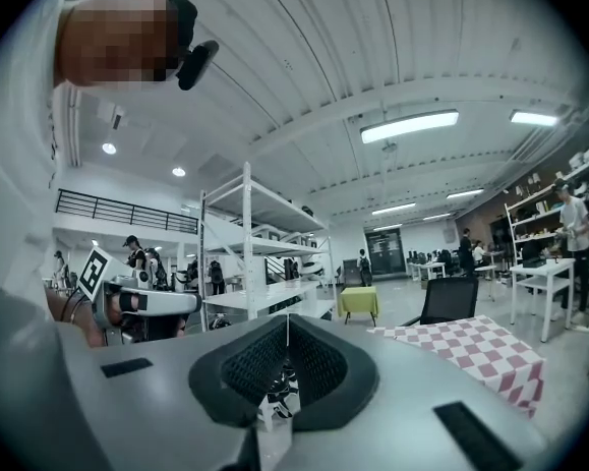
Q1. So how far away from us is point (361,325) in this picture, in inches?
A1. 100.4

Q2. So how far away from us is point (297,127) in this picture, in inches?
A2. 62.5

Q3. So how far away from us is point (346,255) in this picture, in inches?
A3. 227.0

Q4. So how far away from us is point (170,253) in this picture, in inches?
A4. 232.2

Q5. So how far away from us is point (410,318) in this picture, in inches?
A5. 92.5

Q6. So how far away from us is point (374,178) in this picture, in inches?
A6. 116.9

